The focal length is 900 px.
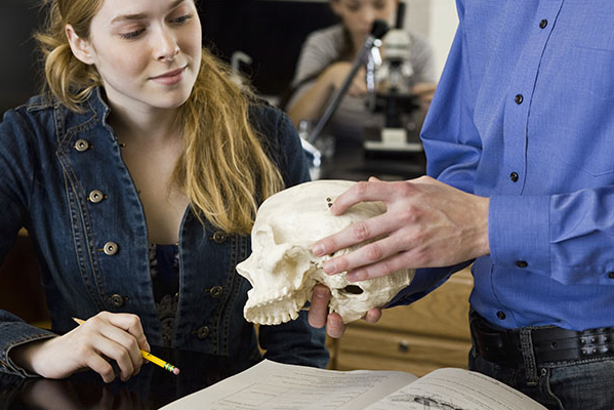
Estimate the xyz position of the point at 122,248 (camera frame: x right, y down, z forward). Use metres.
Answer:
(-0.33, 0.08, 1.60)

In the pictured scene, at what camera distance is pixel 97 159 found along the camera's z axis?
1.66 m

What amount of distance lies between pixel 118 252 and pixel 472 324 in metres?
0.63

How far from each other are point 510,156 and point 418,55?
7.79 feet

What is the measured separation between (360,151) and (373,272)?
230 centimetres

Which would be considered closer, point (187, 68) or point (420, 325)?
point (187, 68)

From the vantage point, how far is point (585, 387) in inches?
50.8

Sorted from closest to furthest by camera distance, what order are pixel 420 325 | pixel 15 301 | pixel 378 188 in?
1. pixel 378 188
2. pixel 15 301
3. pixel 420 325

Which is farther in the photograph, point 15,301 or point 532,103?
point 15,301

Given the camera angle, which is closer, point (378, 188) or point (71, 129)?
point (378, 188)

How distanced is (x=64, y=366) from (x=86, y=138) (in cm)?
52

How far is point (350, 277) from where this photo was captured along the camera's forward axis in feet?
3.89

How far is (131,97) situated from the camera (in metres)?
1.66

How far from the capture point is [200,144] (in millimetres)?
1693

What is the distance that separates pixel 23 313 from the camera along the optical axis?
208cm

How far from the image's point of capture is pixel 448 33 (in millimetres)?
4031

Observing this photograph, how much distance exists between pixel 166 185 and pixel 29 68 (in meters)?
2.01

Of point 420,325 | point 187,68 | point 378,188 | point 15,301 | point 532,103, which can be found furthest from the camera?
point 420,325

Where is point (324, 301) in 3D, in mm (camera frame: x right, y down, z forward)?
(25, 142, 1318)

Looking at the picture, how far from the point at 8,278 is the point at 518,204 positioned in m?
1.28

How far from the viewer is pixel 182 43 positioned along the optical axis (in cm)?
161

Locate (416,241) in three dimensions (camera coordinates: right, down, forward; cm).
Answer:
(14, 5, 113)

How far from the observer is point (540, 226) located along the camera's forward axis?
1.20 m
